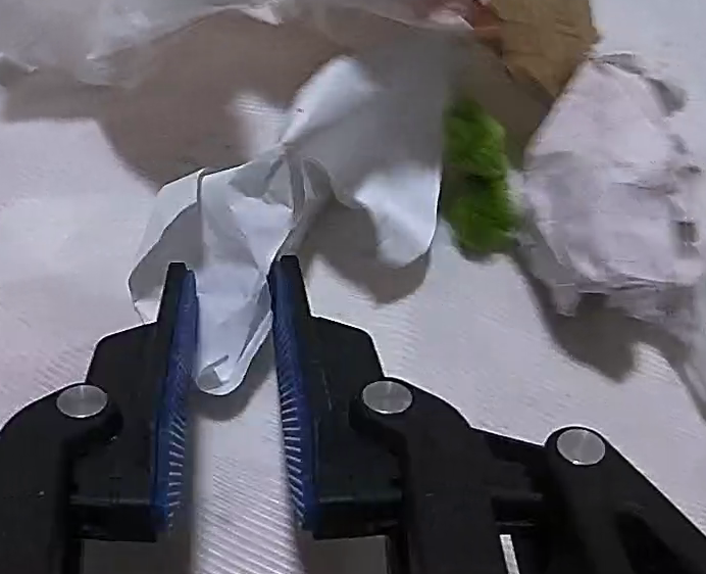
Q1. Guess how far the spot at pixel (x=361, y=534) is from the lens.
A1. About 78 mm.

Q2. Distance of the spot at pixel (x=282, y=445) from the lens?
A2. About 121 mm.

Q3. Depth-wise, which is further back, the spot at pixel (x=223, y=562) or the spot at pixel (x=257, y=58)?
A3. The spot at pixel (x=257, y=58).

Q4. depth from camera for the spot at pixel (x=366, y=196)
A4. About 138 mm.

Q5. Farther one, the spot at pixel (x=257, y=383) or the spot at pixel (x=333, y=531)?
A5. The spot at pixel (x=257, y=383).

